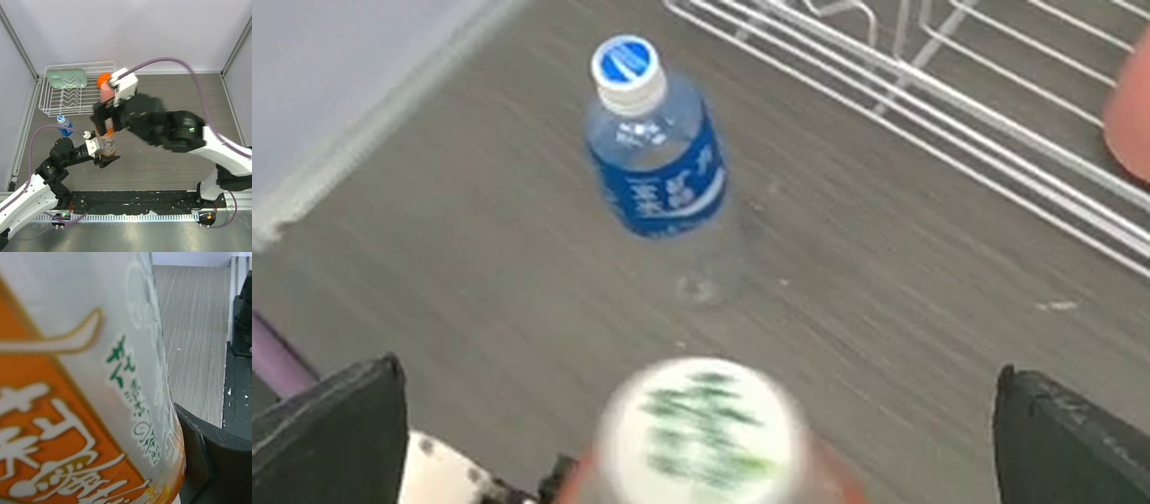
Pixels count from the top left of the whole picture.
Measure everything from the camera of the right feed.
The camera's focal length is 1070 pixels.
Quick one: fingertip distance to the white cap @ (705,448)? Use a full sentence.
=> Right now, the white cap @ (705,448) is 0.012 meters from the gripper tips.
